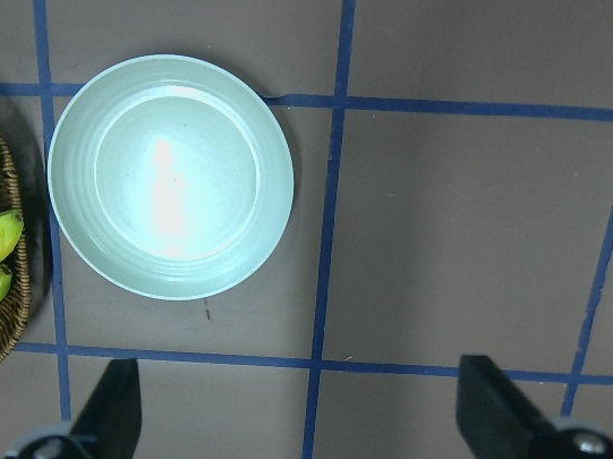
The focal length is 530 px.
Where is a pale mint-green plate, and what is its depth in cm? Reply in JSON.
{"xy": [171, 172], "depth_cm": 43.8}
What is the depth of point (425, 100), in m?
0.420
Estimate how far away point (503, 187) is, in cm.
43.9
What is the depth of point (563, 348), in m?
0.480
